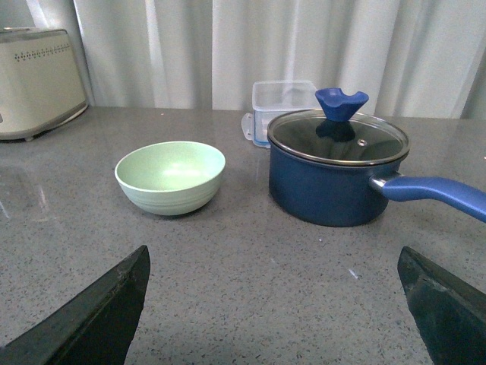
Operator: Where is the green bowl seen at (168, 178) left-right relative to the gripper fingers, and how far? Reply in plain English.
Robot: 0.114 m to the left, approximately.
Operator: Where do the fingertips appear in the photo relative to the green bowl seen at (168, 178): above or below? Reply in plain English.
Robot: The fingertips appear below the green bowl seen at (168, 178) in the photo.
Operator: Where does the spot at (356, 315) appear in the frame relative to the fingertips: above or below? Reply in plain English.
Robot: The spot at (356, 315) appears below the fingertips in the frame.
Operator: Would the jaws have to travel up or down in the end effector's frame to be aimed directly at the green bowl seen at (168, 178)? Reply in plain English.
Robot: It's down in the gripper's frame.
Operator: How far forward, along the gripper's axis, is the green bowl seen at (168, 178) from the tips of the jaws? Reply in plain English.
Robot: Around 0.297 m forward.
